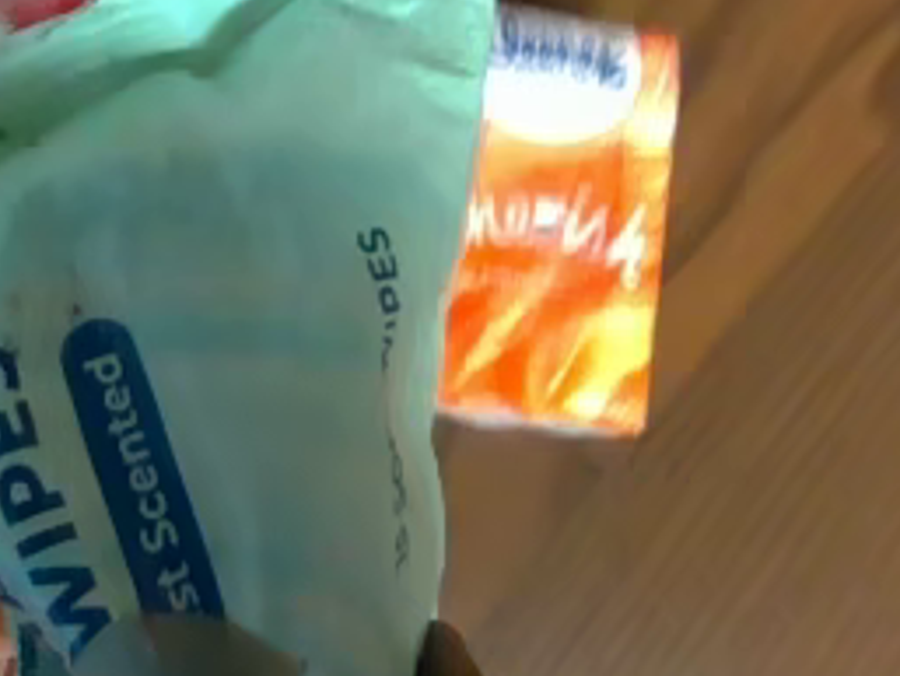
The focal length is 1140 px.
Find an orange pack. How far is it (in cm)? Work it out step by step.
Location: (551, 323)
Edge pixels: (541, 426), (584, 22)
Size in pixels = sqrt((584 - 541)**2 + (426 - 22)**2) = 406 px
Actual size ~ 7.6 cm
Distance = focal length * actual size / size in pixels = 1140 * 7.6 / 406 = 21.3 cm
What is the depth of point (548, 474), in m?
0.229
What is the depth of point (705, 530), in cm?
23.4
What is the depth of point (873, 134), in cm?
25.2
